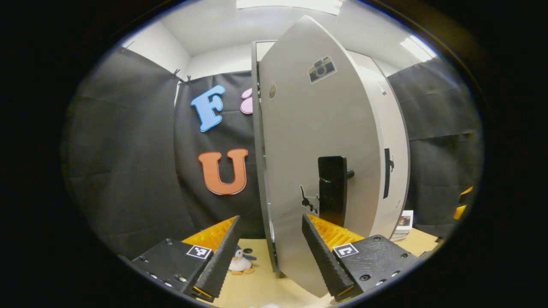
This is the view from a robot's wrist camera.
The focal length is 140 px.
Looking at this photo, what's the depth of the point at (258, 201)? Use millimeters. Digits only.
894

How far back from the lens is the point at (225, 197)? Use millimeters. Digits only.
863

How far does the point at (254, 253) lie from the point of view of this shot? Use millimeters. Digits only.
629

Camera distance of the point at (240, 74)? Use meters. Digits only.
0.848

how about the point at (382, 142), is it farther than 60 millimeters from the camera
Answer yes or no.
Yes.

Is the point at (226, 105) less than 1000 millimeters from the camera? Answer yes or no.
Yes.

